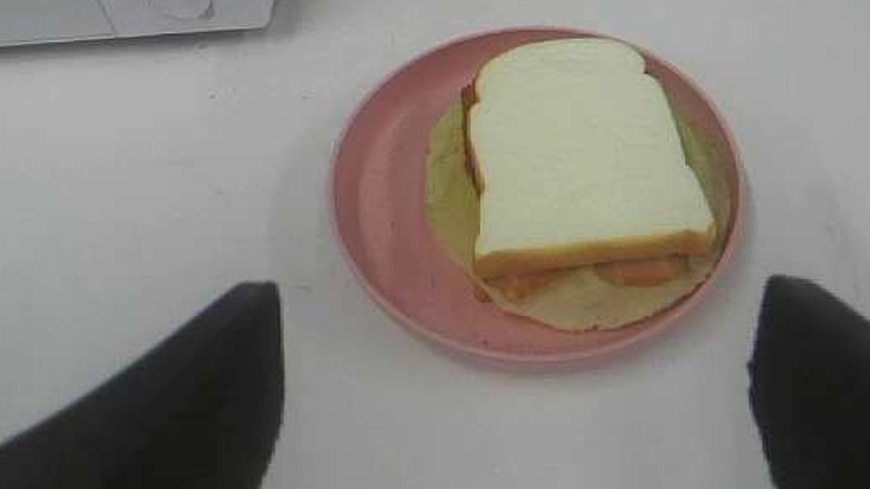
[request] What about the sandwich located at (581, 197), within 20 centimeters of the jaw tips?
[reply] No.
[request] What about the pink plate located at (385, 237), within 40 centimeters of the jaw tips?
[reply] Yes.
